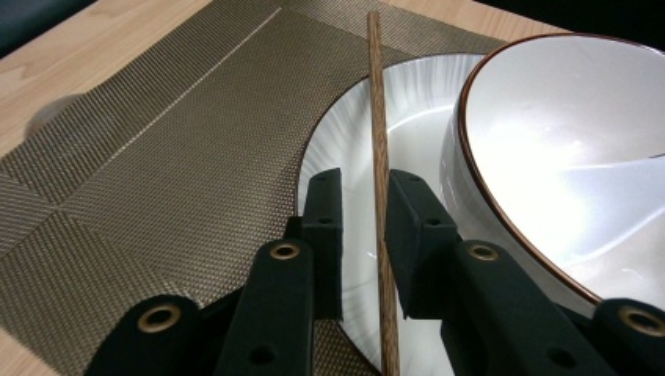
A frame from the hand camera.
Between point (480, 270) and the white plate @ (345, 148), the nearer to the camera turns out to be point (480, 270).
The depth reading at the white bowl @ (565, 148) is 14.9 centimeters.
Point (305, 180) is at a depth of 14.6 centimeters.
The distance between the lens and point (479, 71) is 11.8 centimeters.
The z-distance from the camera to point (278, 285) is 6.2 centimeters.
